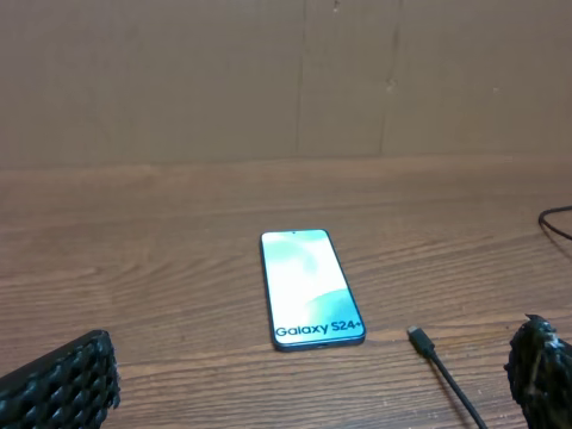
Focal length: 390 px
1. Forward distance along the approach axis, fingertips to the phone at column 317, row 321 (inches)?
6.9
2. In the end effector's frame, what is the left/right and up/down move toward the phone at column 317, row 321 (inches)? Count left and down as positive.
-0.5, 5.7
